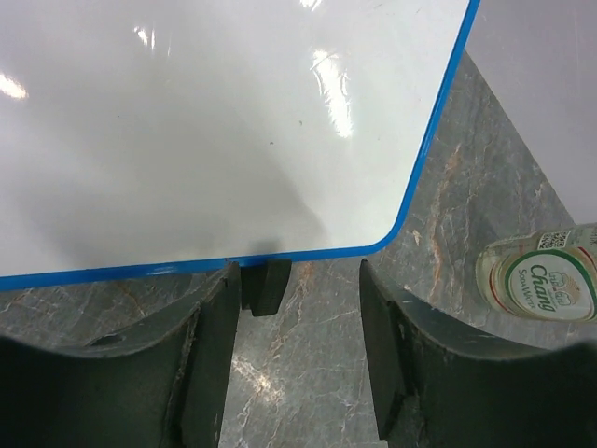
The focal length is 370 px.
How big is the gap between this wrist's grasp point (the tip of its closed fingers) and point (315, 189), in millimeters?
44

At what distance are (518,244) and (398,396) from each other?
0.22 m

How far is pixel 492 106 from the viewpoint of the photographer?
1.127 ft

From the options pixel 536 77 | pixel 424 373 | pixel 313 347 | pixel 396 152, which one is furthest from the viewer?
pixel 536 77

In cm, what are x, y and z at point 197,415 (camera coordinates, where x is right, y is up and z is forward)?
(-2.6, -4.5, 8.6)

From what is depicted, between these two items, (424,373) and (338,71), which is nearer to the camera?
(424,373)

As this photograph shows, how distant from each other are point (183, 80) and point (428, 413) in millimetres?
127

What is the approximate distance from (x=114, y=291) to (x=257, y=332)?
2.90 inches

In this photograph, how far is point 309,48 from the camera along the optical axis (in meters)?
0.14

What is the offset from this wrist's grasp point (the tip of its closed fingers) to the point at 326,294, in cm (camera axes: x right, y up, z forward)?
(1.5, -2.2, 7.0)

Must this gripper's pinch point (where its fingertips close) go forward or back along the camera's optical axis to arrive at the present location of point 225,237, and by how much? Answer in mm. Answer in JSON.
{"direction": "forward", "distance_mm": 19}

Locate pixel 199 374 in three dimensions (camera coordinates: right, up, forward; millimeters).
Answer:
(-25, -36, 87)

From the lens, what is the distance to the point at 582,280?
0.22 m

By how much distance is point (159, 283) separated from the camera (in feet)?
0.57

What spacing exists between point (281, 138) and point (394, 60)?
0.196 ft

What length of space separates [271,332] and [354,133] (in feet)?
0.37

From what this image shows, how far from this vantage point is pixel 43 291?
0.500 feet

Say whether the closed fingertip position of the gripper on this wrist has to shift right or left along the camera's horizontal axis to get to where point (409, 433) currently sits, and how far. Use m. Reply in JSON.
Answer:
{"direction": "right", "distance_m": 0.025}

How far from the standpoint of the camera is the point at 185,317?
90 mm

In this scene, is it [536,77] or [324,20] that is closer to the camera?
[324,20]

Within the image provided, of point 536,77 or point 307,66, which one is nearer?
point 307,66

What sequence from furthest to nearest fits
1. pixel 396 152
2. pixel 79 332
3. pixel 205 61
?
pixel 396 152 > pixel 79 332 > pixel 205 61

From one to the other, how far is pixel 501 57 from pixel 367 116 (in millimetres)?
272

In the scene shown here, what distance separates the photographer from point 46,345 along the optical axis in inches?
5.90

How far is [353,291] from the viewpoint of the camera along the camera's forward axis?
0.23 metres

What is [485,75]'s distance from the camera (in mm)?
346

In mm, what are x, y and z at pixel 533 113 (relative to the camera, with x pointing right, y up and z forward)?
(232, 113, 367)
